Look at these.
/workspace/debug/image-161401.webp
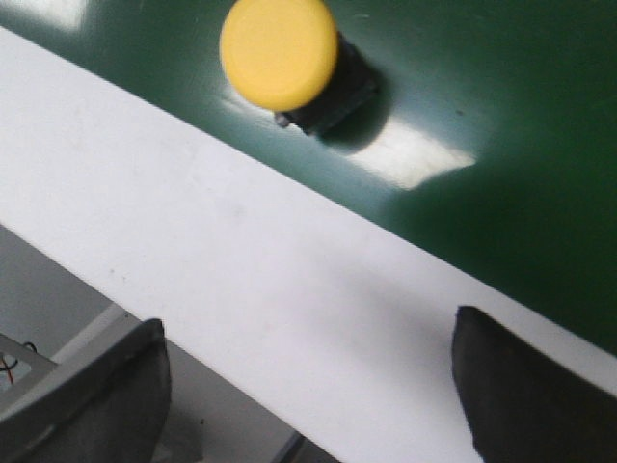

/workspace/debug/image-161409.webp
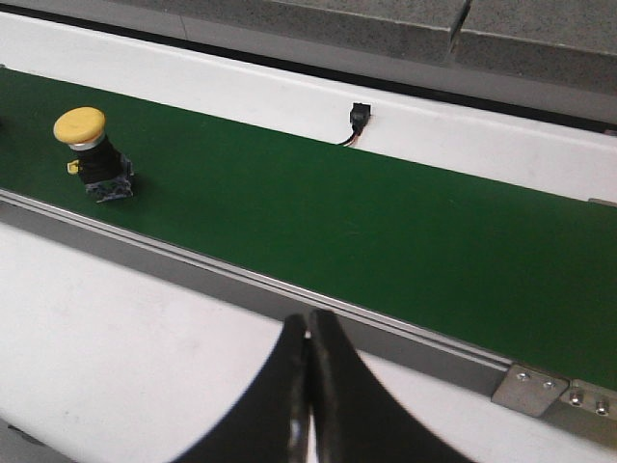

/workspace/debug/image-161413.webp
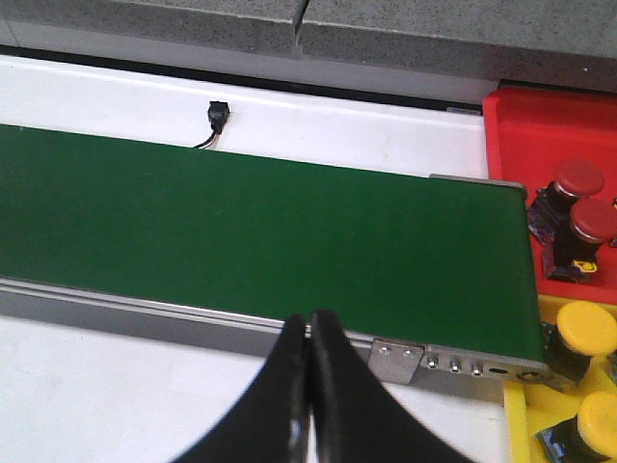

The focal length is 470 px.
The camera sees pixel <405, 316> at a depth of 320 mm.
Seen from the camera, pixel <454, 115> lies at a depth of 545 mm.
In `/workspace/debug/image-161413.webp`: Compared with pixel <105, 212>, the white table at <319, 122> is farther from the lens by 167 mm.
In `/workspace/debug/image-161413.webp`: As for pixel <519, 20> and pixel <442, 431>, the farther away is pixel <519, 20>.
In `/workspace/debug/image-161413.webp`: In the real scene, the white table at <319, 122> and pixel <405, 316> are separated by 286 mm, point to point.
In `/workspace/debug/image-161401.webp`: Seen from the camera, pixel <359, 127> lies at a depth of 215 mm.
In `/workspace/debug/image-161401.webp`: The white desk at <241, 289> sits 303 mm from the camera.
